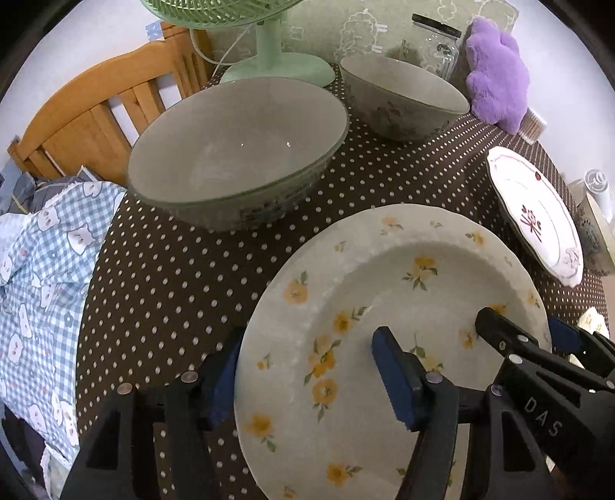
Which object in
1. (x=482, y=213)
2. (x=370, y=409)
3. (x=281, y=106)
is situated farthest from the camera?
(x=482, y=213)

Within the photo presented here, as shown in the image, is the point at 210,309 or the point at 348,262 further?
the point at 210,309

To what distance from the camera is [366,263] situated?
4.50 inches

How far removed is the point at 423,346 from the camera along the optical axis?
0.12m

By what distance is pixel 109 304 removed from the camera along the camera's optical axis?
12.9 cm

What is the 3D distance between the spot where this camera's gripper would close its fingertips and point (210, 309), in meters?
0.06

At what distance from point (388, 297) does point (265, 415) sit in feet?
0.29

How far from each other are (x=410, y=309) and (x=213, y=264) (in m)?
0.13

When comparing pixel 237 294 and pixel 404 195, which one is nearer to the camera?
pixel 237 294

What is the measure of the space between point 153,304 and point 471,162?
1.097 ft

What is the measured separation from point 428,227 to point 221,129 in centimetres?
15.1

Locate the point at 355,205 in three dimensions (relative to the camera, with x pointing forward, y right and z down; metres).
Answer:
(0.168, 0.034, -0.046)

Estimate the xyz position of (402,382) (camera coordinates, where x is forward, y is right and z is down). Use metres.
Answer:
(0.076, 0.034, 0.043)

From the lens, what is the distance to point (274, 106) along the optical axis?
13.4 centimetres

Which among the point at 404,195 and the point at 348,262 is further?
the point at 404,195

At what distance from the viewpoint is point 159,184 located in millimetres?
101

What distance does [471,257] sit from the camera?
0.393 feet

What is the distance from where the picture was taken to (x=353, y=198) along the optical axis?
17.0 centimetres

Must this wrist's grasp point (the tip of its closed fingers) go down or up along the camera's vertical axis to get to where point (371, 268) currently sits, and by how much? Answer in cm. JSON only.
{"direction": "up", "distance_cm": 3.4}

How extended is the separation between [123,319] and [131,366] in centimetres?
3.6

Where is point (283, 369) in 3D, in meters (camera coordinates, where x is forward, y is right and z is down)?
(0.091, -0.011, 0.042)

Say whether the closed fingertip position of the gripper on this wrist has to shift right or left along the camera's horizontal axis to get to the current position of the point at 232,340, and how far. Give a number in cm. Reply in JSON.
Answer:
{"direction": "left", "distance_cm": 3.4}

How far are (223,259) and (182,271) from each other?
31 millimetres

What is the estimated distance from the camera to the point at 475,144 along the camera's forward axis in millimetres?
225

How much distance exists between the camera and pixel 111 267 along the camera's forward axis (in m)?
0.14

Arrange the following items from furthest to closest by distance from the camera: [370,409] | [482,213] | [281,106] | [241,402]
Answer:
[482,213] > [281,106] > [370,409] > [241,402]

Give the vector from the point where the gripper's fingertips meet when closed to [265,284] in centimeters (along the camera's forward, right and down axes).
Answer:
(1.2, -2.7, -2.5)
